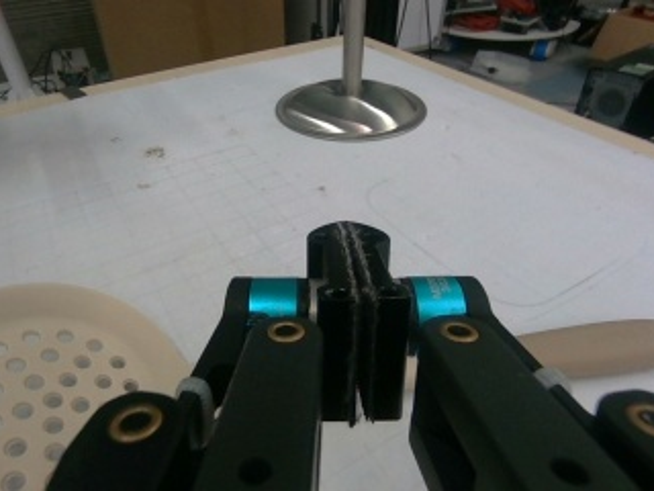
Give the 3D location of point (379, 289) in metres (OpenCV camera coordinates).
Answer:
(0.009, 0.007, 0.075)

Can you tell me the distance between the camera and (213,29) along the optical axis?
69.22 inches

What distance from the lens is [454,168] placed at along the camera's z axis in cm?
35.4

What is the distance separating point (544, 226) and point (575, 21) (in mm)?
3068

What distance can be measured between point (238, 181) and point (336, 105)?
14.9 centimetres

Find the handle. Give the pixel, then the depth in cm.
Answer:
(612, 346), 20.1 cm

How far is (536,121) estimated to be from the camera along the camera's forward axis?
0.424 metres

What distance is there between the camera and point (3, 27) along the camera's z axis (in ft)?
5.531

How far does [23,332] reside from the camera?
6.67 inches

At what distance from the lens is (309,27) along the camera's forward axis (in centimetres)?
227.3

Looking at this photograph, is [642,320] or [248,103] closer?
[642,320]

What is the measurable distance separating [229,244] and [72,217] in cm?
12.1

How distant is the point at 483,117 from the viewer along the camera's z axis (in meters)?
0.429

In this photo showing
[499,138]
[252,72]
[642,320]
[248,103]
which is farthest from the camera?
[252,72]

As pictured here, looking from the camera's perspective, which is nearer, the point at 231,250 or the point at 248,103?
the point at 231,250

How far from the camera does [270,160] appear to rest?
0.363 m

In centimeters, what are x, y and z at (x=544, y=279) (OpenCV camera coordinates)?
(12.2, 1.9, 25.7)

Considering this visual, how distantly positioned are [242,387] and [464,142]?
37.5 cm
